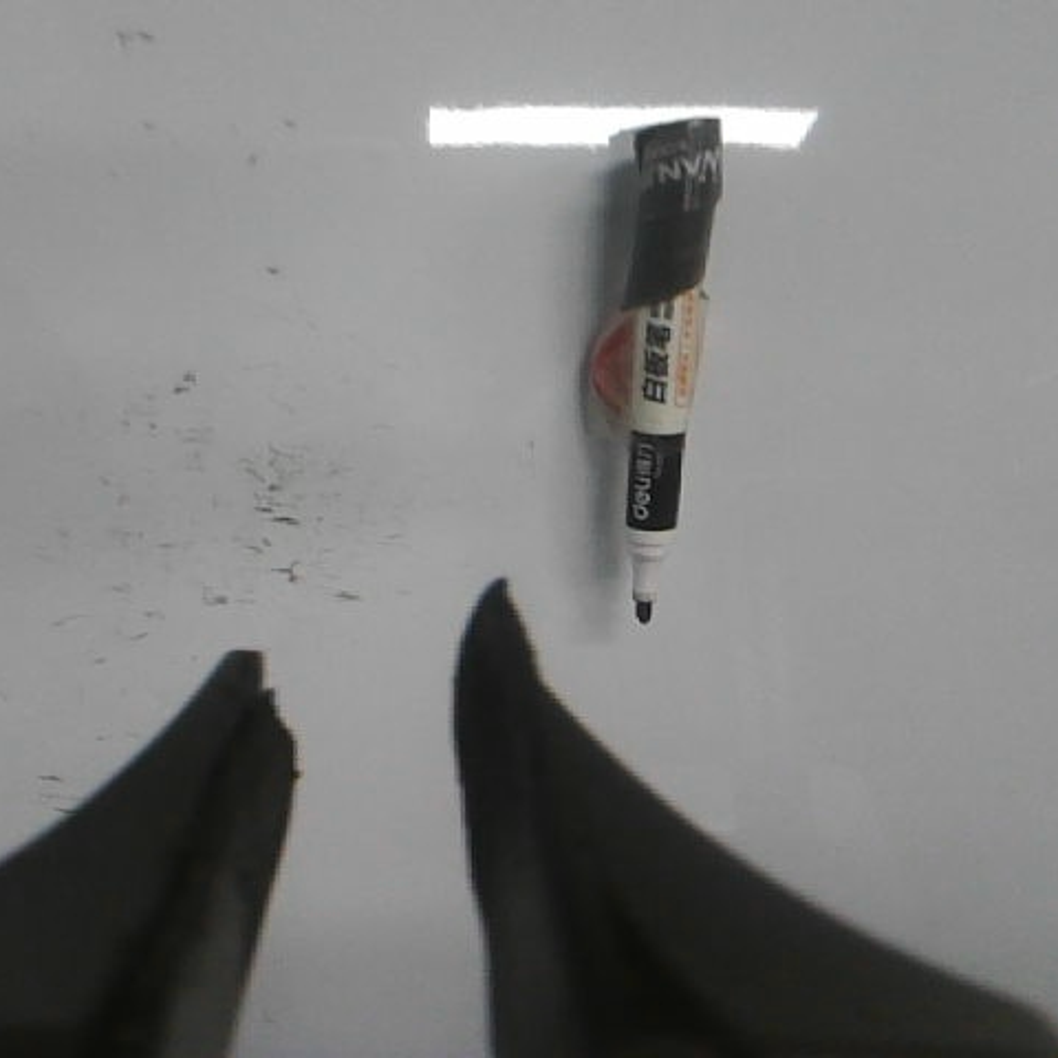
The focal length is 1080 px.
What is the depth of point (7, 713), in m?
0.336
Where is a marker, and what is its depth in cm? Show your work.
Pixel: (677, 155)
Endpoints: (641, 622), (681, 121)
Size in the image = sqrt((681 - 641)**2 + (622 - 121)**2) = 503 px
Physical size ~ 13.6 cm
Distance = focal length * physical size / size in the image = 1080 * 13.6 / 503 = 29.2 cm
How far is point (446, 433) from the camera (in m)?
0.313
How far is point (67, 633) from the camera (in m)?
0.329
